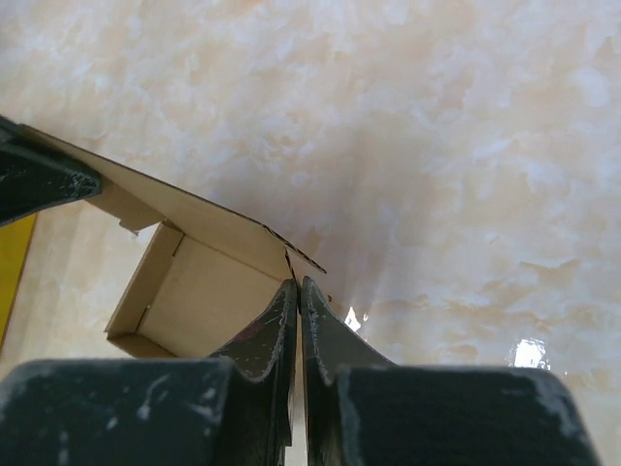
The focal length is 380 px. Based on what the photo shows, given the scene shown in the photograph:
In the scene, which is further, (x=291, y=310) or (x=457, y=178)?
(x=457, y=178)

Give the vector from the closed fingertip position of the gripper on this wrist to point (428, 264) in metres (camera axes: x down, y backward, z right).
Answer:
(-0.003, -0.074, 0.073)

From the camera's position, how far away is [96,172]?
0.637 feet

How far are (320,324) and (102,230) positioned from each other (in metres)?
0.268

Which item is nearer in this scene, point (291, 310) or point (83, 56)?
point (291, 310)

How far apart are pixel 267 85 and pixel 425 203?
0.144m

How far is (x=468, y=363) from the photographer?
0.684 ft

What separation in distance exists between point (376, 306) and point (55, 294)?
10.26 inches

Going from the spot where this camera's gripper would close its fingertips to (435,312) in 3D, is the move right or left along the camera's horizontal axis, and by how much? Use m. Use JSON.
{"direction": "right", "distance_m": 0.075}

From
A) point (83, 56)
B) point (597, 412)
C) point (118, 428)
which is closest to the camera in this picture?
point (118, 428)

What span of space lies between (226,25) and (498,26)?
0.651 ft

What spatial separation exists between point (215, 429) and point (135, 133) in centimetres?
32.7

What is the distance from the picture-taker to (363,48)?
0.853ft

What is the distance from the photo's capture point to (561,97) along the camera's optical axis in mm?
216

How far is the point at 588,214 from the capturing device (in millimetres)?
203

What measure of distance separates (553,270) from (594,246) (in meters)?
0.024

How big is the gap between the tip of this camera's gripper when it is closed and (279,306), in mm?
37

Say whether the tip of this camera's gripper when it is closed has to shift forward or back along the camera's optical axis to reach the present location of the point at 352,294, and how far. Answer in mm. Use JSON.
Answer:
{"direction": "forward", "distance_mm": 85}

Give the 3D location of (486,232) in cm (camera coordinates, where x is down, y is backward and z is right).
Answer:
(-0.2, -21.7, 10.1)

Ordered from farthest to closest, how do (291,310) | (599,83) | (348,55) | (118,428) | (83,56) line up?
(83,56) → (348,55) → (599,83) → (291,310) → (118,428)

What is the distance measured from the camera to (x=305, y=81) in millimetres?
269

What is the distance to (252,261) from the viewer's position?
236mm

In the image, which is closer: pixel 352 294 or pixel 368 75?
pixel 352 294

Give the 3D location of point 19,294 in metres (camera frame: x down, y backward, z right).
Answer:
(0.050, -0.320, -0.247)

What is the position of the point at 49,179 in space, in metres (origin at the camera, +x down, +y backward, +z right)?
(-0.027, -0.177, -0.123)

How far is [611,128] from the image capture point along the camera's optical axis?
206mm

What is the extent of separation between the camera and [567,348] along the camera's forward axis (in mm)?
196
